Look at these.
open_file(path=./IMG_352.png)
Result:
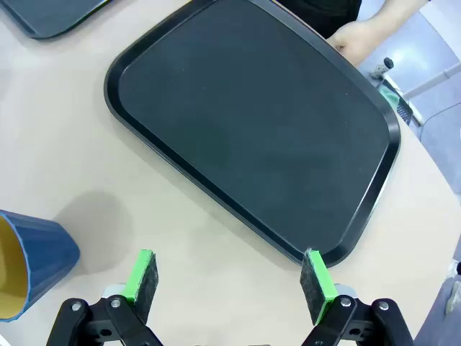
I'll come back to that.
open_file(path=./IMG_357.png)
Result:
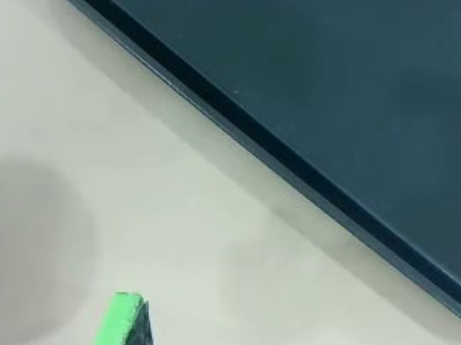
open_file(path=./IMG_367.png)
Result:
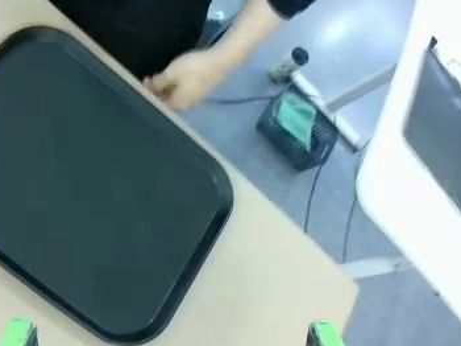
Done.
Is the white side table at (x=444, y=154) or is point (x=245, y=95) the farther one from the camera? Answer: point (x=245, y=95)
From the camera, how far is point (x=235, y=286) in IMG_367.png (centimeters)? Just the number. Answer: 58.1
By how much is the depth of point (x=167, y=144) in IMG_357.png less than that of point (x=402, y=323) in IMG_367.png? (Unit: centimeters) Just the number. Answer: 168.6
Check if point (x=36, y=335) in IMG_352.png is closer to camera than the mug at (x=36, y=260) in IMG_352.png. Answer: no
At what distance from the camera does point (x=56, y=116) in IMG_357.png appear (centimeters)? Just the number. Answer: 26.1
